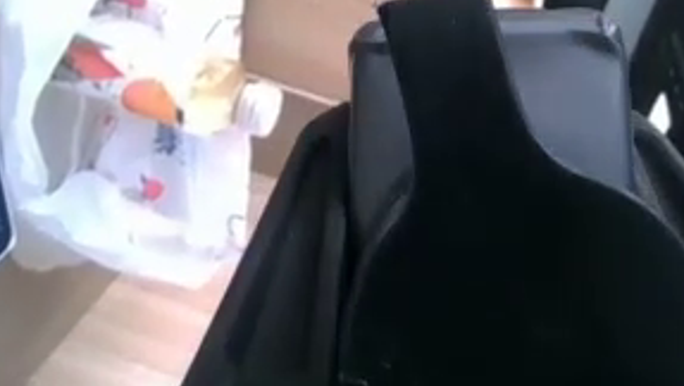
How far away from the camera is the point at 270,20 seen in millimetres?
1010

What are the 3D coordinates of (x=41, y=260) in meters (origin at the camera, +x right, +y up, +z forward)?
(-0.236, -0.053, 0.642)

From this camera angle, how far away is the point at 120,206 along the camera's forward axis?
2.219ft

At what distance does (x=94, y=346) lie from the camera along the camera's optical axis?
30.56 inches

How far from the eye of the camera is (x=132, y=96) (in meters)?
0.59

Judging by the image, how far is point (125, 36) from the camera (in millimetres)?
567

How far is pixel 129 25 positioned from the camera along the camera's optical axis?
56.7cm

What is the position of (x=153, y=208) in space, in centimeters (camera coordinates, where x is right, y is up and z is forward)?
(-16.0, -1.3, 69.3)

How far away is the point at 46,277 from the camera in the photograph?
727 mm

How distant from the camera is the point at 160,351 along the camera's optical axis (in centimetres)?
78.4

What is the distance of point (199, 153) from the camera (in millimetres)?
666

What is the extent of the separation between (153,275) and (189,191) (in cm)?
7.5

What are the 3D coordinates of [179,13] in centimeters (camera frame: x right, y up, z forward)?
(-11.9, 13.4, 59.0)
